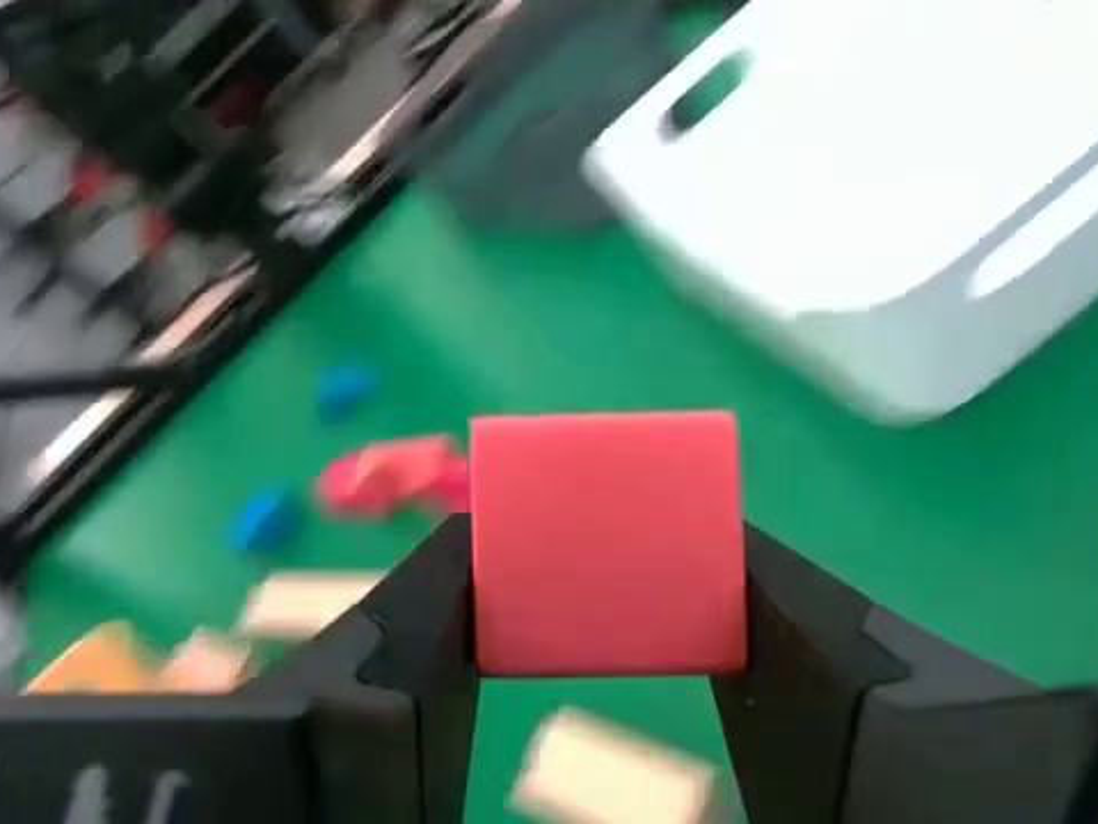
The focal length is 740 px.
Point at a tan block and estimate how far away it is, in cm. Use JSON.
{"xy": [602, 777], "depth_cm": 23.1}
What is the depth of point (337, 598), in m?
0.375
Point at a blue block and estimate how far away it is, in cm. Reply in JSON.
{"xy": [266, 527], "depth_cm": 44.4}
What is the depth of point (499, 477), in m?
0.088
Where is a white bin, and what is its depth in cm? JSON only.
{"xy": [932, 179], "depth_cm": 33.1}
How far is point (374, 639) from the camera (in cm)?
6.7
